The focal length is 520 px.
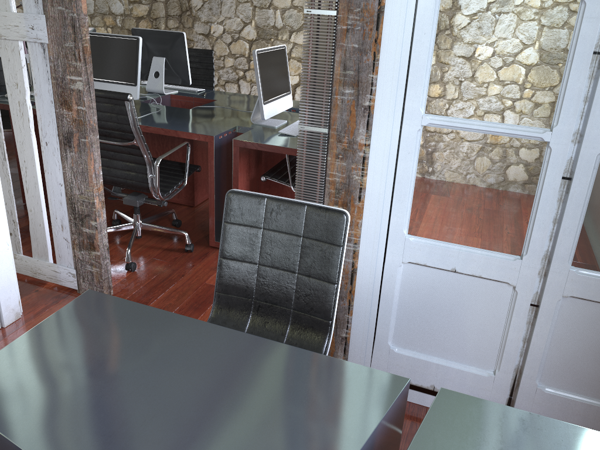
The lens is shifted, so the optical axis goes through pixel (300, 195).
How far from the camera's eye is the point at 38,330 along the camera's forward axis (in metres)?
1.39

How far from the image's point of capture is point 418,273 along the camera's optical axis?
195 centimetres

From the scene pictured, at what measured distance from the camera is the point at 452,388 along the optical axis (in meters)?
2.04

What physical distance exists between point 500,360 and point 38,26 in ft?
7.72

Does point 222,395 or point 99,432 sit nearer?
point 99,432

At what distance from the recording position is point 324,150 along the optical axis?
6.24 ft

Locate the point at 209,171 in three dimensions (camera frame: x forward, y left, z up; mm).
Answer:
(3137, 547, 145)

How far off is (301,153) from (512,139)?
0.73m

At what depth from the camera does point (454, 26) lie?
1626 millimetres

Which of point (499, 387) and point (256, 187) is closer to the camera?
point (499, 387)

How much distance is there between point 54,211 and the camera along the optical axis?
8.59ft

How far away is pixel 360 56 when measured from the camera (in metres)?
1.74

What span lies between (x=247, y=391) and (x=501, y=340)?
1116 mm

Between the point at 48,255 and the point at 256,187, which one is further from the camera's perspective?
the point at 256,187

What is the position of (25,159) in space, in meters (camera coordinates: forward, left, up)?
(2.57, 1.36, 0.18)

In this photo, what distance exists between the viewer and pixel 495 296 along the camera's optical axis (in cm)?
187

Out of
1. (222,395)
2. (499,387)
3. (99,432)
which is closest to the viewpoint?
(99,432)

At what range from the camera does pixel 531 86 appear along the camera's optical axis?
1.61m

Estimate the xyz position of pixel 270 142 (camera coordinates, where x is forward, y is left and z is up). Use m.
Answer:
(2.99, 0.17, 0.31)

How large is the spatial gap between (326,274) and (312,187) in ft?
1.40

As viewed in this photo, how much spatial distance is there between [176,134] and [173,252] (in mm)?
731

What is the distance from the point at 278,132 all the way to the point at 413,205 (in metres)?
1.46

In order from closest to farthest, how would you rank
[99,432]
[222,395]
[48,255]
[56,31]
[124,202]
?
[99,432]
[222,395]
[56,31]
[48,255]
[124,202]
